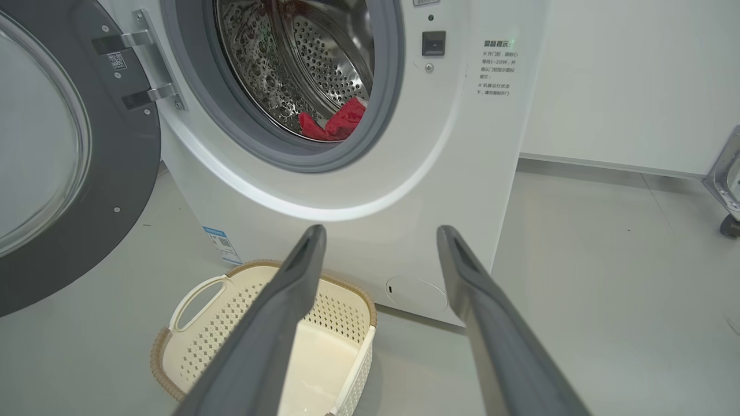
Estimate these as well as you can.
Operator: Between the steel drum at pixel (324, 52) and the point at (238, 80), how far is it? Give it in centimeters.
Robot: 30.3 cm.
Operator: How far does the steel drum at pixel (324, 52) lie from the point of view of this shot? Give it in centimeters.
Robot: 68.5 cm.
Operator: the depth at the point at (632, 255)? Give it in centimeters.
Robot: 61.4 cm.
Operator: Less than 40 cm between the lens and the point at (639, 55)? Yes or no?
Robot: No.
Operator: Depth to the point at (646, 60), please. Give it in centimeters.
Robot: 61.7 cm.
